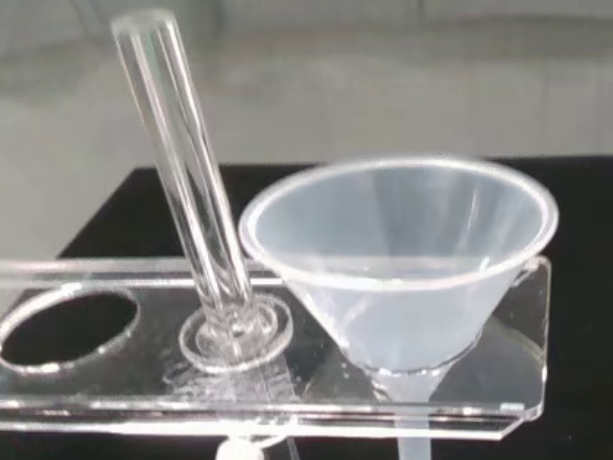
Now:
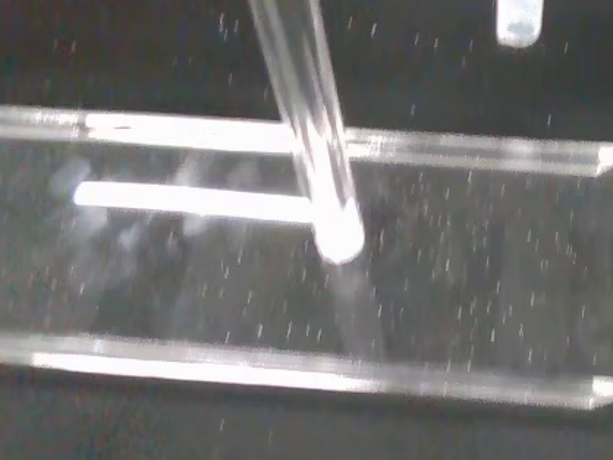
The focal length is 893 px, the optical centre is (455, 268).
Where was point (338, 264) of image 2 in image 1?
out of view
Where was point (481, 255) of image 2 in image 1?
out of view
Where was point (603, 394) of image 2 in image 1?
out of view
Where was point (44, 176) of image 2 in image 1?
out of view
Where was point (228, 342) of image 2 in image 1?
out of view
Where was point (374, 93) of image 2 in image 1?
out of view
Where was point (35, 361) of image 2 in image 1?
out of view
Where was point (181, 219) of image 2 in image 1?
out of view
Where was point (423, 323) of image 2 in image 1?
out of view
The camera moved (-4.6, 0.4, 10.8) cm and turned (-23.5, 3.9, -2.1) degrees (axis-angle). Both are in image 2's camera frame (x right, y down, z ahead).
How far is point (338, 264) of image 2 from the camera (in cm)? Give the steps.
In image 1: out of view, so can't triangulate
Depth by eye ≈ 30.5 cm
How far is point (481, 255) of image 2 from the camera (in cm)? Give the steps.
In image 1: out of view, so can't triangulate
Depth by eye ≈ 30.6 cm
